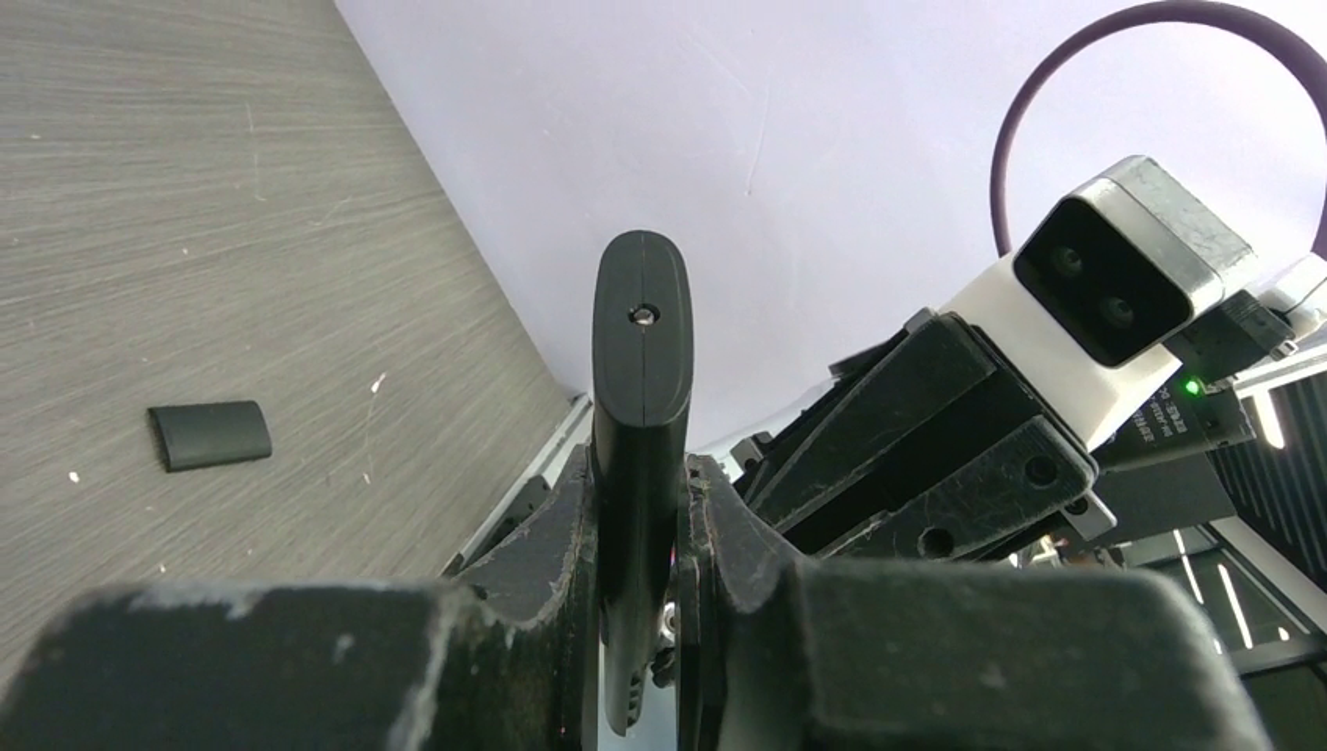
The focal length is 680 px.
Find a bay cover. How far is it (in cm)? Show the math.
Pixel: (208, 437)
Opposite edges: (157, 440), (264, 425)
Apparent span = √((264 - 157)² + (440 - 425)²) = 108 px
Actual span ≈ 6.1 cm
Distance from the camera = focal length × actual span / apparent span = 680 × 6.1 / 108 = 38.4 cm
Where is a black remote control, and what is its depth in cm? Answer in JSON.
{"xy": [642, 360], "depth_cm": 9.5}
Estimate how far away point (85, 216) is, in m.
0.393
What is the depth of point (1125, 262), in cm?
16.5
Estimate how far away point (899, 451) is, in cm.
19.1
